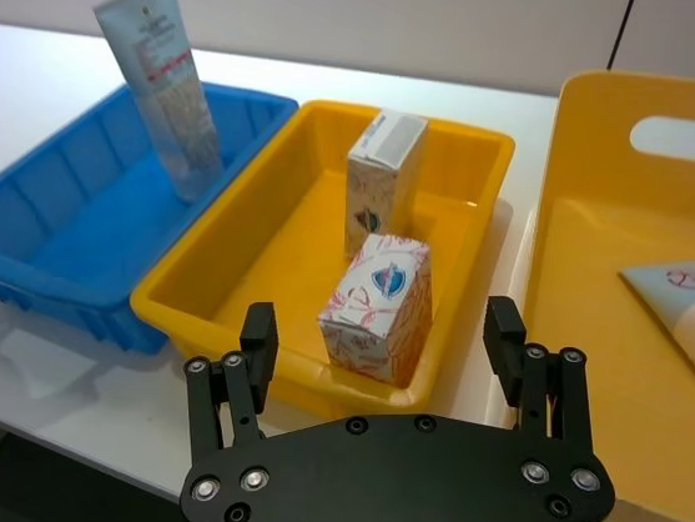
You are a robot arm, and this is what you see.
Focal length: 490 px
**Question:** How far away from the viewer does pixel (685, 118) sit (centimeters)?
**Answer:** 34.0 cm

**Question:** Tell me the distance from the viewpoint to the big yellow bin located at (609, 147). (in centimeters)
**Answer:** 37.3 cm

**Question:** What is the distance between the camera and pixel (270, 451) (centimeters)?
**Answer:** 11.5 cm

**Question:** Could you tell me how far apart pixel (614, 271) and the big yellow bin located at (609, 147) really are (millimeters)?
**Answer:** 96 mm

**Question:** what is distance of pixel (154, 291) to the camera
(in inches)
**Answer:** 11.4 in

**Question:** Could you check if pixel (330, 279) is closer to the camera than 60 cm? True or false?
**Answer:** true

